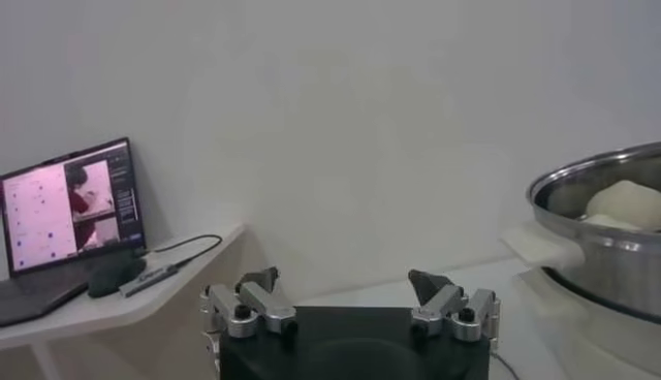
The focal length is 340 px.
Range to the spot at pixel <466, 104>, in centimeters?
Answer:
64.5 cm.
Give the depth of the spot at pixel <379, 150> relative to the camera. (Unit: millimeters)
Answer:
686 mm.
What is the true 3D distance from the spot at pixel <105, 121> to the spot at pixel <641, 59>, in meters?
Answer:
1.066 m.
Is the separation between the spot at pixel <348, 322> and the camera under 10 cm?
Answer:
No.
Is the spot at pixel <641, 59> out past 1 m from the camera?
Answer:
No.
